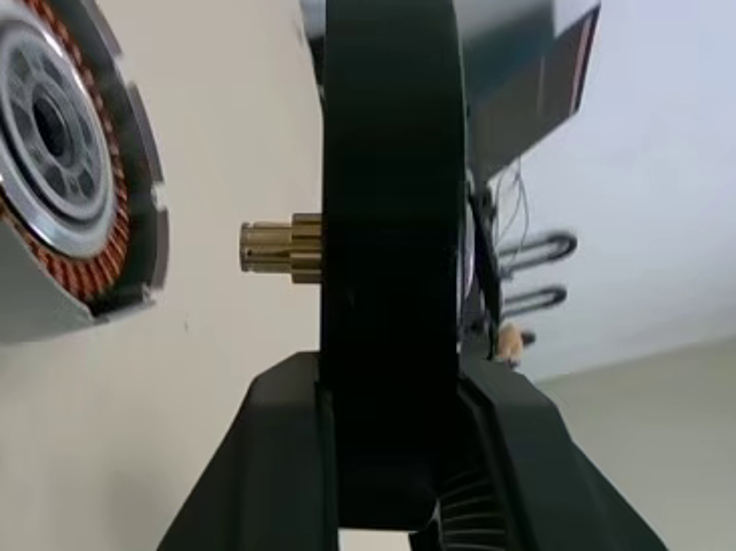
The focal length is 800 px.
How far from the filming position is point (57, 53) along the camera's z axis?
185 millimetres

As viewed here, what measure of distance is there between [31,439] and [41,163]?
0.211 feet

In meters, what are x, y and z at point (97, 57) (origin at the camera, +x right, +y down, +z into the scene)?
(-0.070, -0.057, 0.204)

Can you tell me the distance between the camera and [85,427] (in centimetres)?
20.3

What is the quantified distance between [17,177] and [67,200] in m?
0.02

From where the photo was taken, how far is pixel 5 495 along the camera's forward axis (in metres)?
0.16

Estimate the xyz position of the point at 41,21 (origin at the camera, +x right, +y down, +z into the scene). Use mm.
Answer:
(-74, -58, 179)

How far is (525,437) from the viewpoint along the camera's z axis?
75 millimetres

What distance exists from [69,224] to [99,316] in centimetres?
2.1

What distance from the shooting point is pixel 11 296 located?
148 millimetres

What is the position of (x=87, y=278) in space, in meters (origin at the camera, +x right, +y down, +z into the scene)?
(-0.062, 0.001, 0.173)

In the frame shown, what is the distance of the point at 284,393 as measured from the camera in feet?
0.27

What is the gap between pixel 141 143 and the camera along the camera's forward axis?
0.696ft

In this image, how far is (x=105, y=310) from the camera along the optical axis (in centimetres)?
17.5

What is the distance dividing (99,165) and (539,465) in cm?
15.1

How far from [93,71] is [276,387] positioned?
151mm

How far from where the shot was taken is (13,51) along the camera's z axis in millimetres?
162
